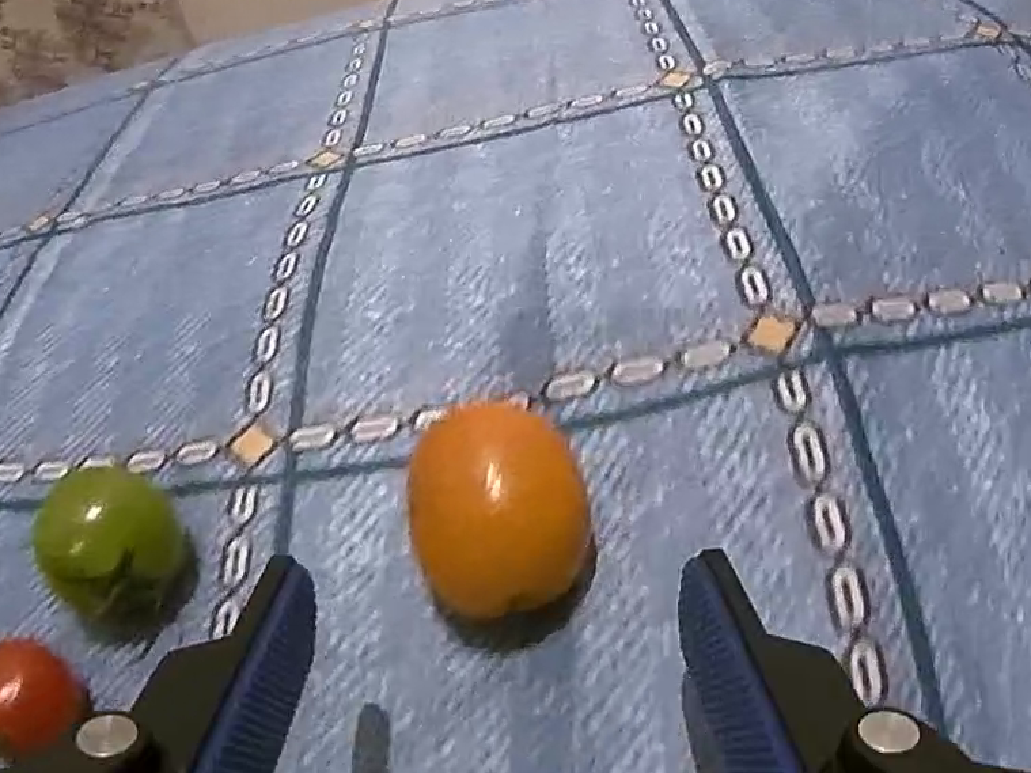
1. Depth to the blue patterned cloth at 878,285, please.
18.4 cm
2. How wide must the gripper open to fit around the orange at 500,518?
3.2 cm
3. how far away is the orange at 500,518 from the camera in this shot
14.0 cm
